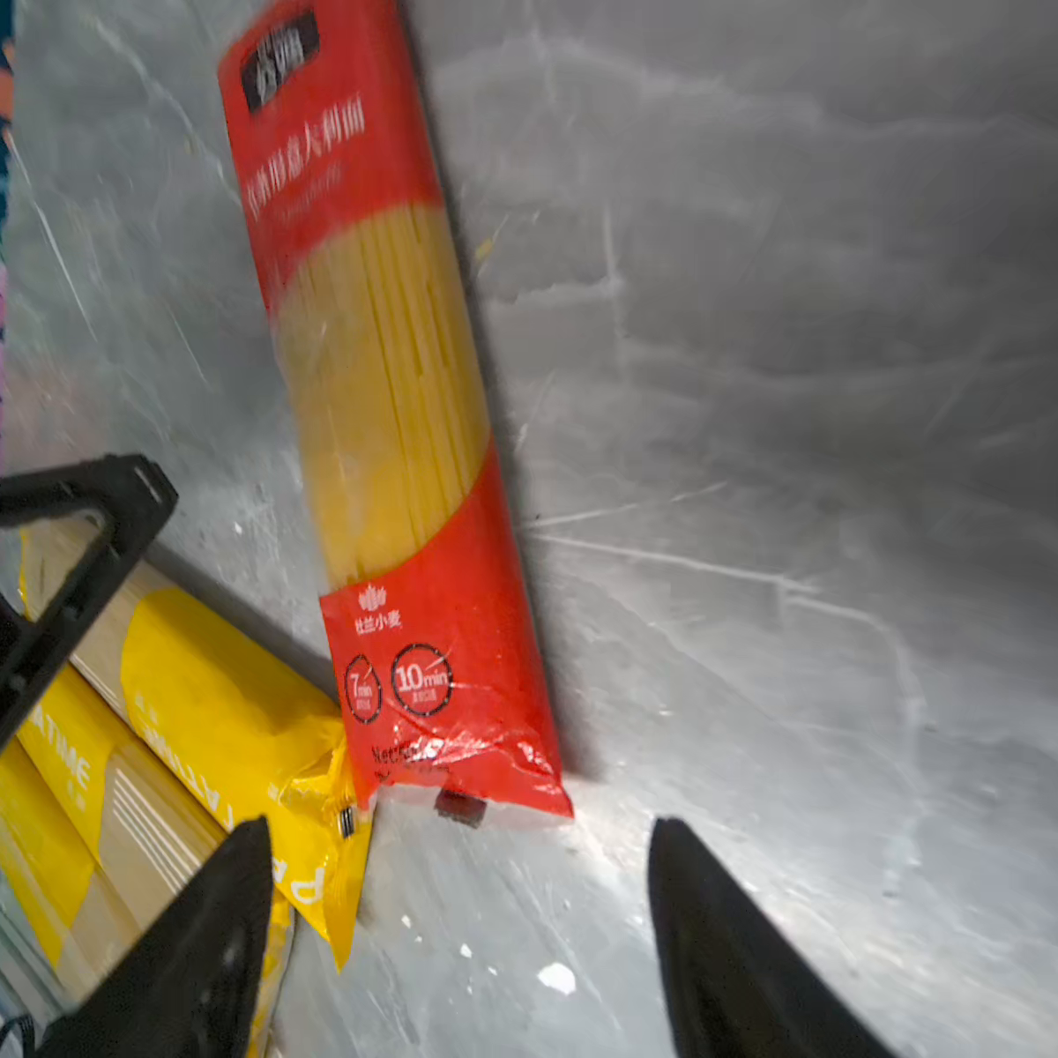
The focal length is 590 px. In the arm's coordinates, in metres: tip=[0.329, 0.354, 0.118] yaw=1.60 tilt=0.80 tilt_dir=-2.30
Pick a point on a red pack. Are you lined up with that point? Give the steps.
Red pack: pixel (430, 629)
Where the gripper would land if it went straight down: (652, 708)
Error right in the picture ≈ -0.056 m
Error up in the picture ≈ 0.021 m
Picture right, in the arm's axes = (cos(yaw), sin(yaw)) = (cos(1.60), sin(1.60)) = (-0.029, 1.000)
Picture up, in the arm's axes = (-sin(yaw), cos(yaw)) = (-1.000, -0.029)
Move = error right × picture right + error up × picture up = -0.056 × (-0.029, 1.000) + 0.021 × (-1.000, -0.029) = (-0.019, -0.057) m
Goal = tip + move = (0.329, 0.354) + (-0.019, -0.057) = (0.310, 0.297) m
Distance to move = √((-0.019)² + (-0.057)²) = 0.060 m
Lined up (within 0.02 m)? 0.060 ≥ 0.02, so no
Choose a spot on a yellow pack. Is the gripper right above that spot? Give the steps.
Yellow pack: pixel (242, 729)
Where the gripper would land if it went straight down: (652, 708)
Error right in the picture ≈ -0.148 m
Error up in the picture ≈ -0.023 m
Picture right, in the arm's axes = (cos(yaw), sin(yaw)) = (cos(1.60), sin(1.60)) = (-0.029, 1.000)
Picture up, in the arm's axes = (-sin(yaw), cos(yaw)) = (-1.000, -0.029)
Move = error right × picture right + error up × picture up = -0.148 × (-0.029, 1.000) + (-0.023) × (-1.000, -0.029) = (0.027, -0.147) m
Goal = tip + move = (0.329, 0.354) + (0.027, -0.147) = (0.356, 0.207) m
Distance to move = √(0.027² + (-0.147)²) = 0.149 m
Lined up (within 0.02 m)? 0.149 ≥ 0.02, so no
